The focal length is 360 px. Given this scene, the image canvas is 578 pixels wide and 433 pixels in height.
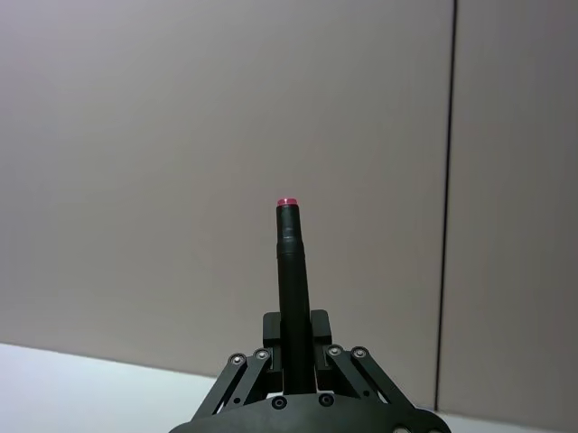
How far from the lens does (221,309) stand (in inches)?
20.17

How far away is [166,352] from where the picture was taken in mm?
561

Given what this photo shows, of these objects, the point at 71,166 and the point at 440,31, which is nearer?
the point at 440,31

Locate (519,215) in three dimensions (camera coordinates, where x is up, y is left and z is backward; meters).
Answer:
(0.002, -0.251, -0.382)

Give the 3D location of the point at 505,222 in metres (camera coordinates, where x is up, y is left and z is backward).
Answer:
(-0.006, -0.238, -0.388)

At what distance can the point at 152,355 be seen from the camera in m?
0.570

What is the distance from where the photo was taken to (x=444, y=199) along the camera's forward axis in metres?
0.396

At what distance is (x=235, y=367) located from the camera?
0.128 m

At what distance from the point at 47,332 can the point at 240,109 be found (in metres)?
0.524

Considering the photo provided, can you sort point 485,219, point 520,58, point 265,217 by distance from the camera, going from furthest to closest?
point 265,217
point 485,219
point 520,58

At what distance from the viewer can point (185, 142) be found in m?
0.449

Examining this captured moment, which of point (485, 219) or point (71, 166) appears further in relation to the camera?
point (71, 166)

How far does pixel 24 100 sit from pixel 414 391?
643mm

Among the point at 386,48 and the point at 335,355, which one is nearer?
the point at 335,355

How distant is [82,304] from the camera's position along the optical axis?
57.4 centimetres

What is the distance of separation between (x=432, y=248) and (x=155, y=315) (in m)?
0.410

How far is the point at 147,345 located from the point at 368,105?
48.8cm

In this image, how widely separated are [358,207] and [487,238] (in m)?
0.146

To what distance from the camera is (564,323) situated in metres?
0.404

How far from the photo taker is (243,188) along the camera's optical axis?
449 millimetres

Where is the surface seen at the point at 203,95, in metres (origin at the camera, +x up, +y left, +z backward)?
(0.146, 0.101, -0.426)

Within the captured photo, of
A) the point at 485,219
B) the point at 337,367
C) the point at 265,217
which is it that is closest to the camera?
the point at 337,367

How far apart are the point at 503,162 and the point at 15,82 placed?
2.042ft
